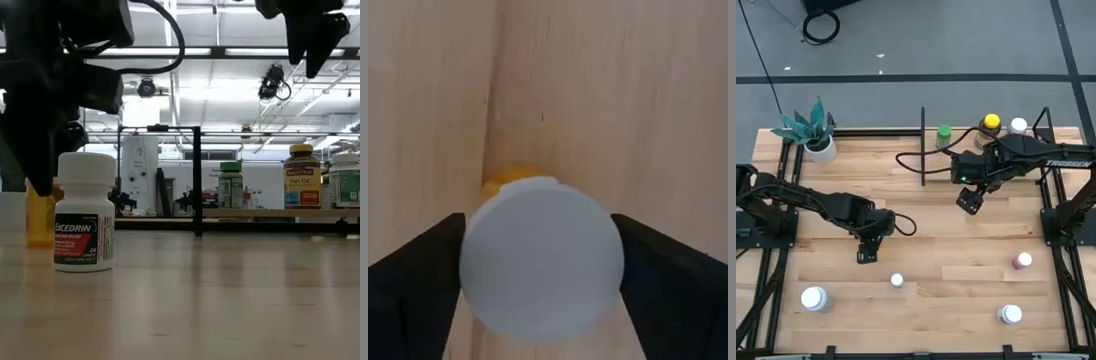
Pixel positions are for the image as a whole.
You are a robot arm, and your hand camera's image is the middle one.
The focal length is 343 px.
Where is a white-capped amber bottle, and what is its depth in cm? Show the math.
Location: (540, 257)
Edges: (464, 235), (622, 278)
Size in the image = √((622 - 464)² + (278 - 235)²) = 164 px
Physical size ≈ 4.3 cm
Depth = focal length · physical size / size in the image = 343 · 4.3 / 164 = 9.0 cm
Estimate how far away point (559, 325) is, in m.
0.09
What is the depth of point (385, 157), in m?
0.15
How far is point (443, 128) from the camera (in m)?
0.15
